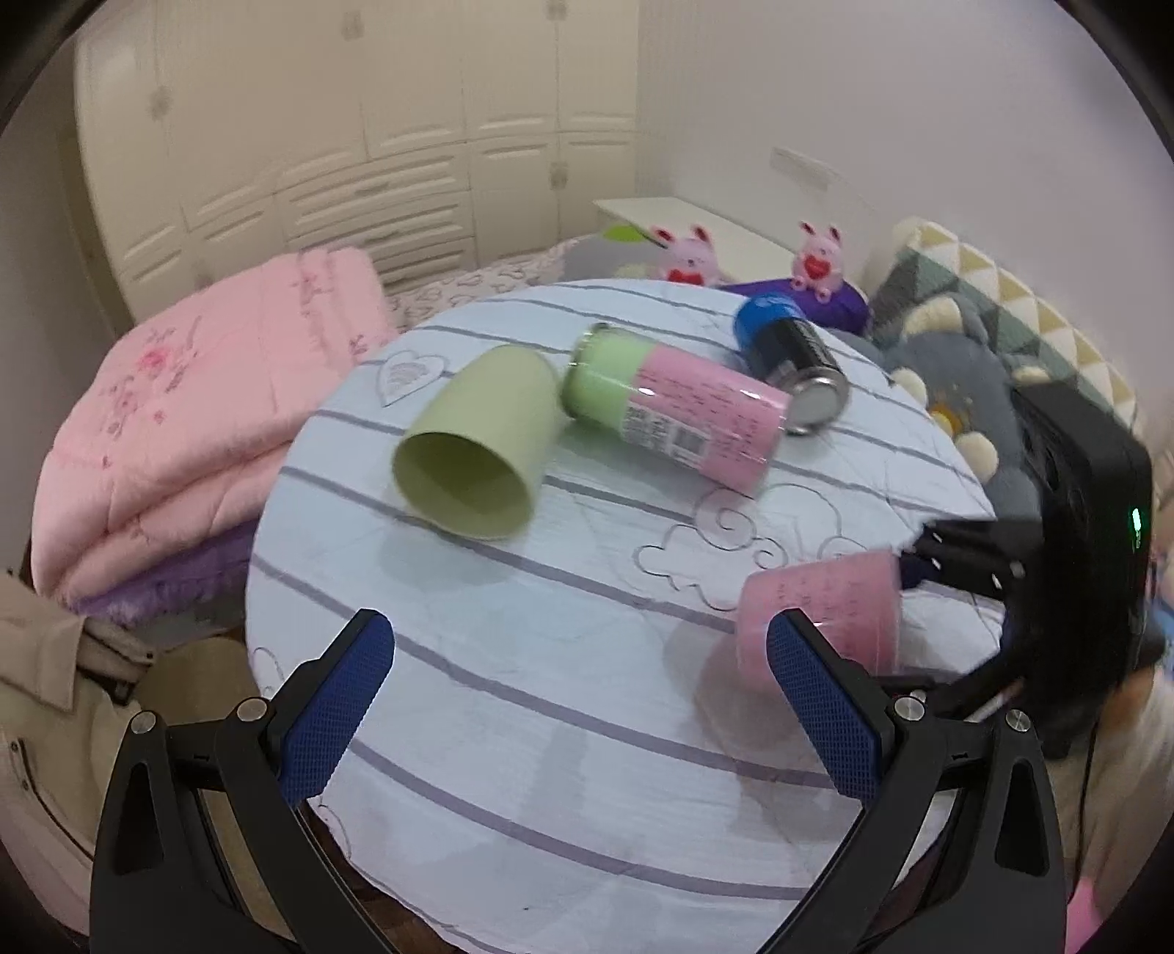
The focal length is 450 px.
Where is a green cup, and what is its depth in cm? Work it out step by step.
Pixel: (470, 461)
Endpoints: (433, 523), (550, 365)
Size in pixels = √((550 - 433)² + (523 - 365)²) = 197 px
Actual size ≈ 11.5 cm
Distance from the camera = focal length · actual size / size in pixels = 450 · 11.5 / 197 = 26.3 cm
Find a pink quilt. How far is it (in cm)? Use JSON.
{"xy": [291, 319], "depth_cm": 79.1}
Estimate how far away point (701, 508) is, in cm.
26.1
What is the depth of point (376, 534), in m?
0.246
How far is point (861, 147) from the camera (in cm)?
78.6
